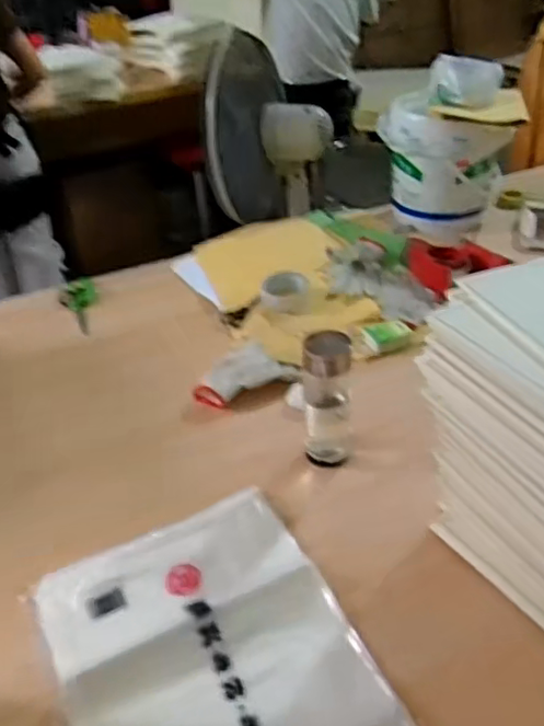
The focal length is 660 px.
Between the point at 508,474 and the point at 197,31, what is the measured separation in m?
2.303

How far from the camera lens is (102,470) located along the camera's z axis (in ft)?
3.894

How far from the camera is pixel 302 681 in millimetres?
652

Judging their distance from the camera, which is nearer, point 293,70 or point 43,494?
point 43,494

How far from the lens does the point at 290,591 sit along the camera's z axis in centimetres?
72.0

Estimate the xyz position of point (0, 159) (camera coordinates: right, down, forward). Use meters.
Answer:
(-0.859, -0.644, 2.085)

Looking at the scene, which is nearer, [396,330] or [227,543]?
[227,543]

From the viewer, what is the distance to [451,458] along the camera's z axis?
0.737m

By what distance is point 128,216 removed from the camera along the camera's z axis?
9.112 ft

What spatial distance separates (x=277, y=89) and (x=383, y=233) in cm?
45.9

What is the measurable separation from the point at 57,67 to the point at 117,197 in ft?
1.983

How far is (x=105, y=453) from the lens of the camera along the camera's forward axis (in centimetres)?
119.3

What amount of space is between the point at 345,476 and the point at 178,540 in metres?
0.235

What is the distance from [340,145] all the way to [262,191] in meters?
1.065

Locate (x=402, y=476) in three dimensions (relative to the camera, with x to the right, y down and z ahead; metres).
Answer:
(0.169, 0.147, 0.851)

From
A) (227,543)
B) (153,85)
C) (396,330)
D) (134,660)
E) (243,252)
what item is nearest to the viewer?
(134,660)

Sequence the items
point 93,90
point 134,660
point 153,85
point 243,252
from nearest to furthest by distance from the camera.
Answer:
point 134,660 → point 243,252 → point 93,90 → point 153,85

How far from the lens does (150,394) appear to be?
1202 mm

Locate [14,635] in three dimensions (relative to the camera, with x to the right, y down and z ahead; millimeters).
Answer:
(-273, 290, 701)

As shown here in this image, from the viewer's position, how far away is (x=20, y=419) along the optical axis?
1174 mm

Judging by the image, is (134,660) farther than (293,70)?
No

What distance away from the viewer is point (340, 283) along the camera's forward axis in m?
1.235

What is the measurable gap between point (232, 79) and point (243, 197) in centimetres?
26.9
